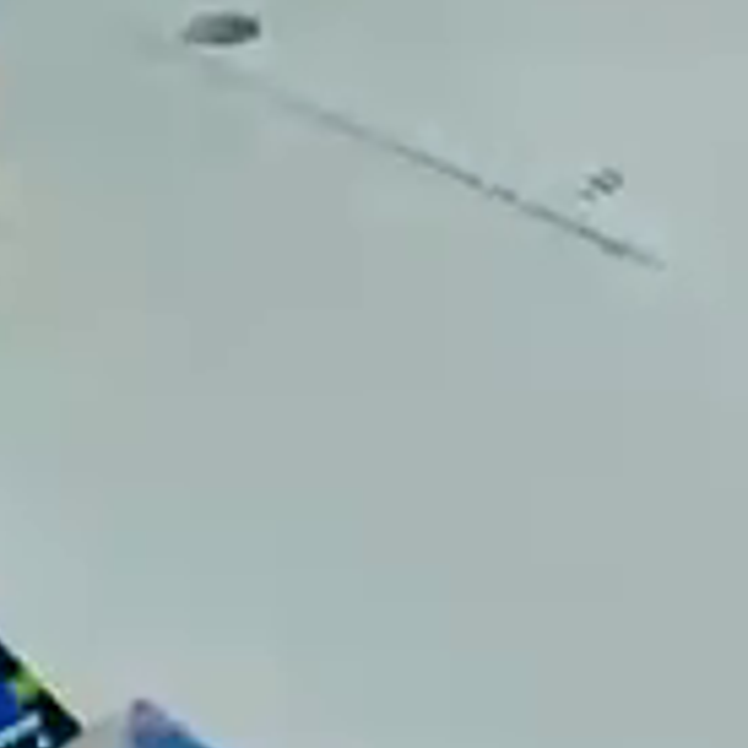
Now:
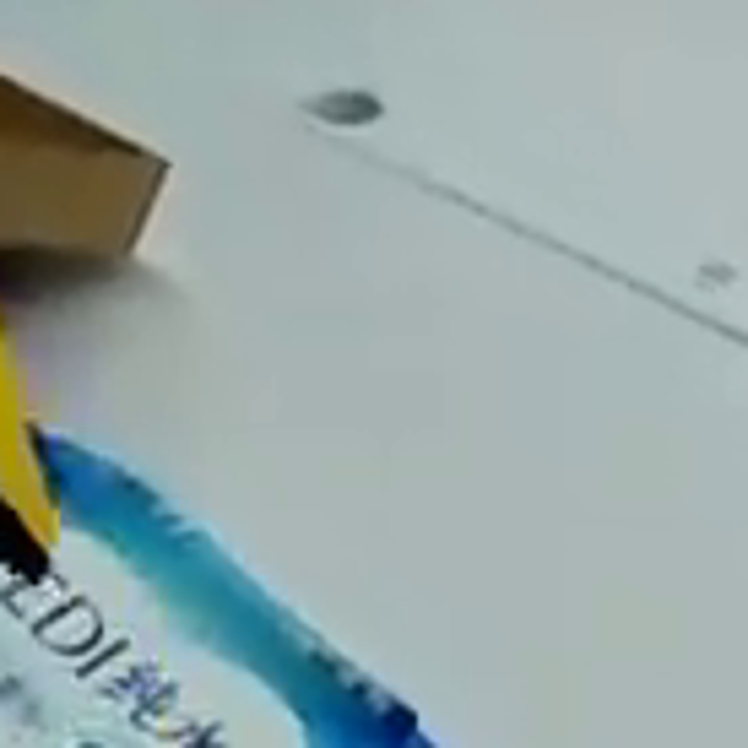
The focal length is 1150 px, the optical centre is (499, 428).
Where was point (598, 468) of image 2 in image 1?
[396, 386]
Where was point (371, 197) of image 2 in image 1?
[224, 116]
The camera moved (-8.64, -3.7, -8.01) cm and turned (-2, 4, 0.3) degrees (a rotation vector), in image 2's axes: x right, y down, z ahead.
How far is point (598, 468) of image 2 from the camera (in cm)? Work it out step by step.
In image 1: (396, 386)
Lens distortion: small
Corrected for the turn = (396, 386) rotated by (2, -4, -0.3) degrees = (314, 346)
Shift in x = 314 - 598 = -284 px
Pixels from centre = 314 - 499 = -185 px
Depth = (focal length · move right - pixels from centre · move ahead) / shift = (1150 · (-8.64) - (-185) · (-8.01)) / (-284) = (-9936 - 1481.85) / (-284) = -11417.85 / (-284) = 40.2 cm
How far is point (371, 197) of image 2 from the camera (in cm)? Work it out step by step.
In image 1: (224, 116)
Lens distortion: too large to triangulate
Depth ≈ 51.3 cm
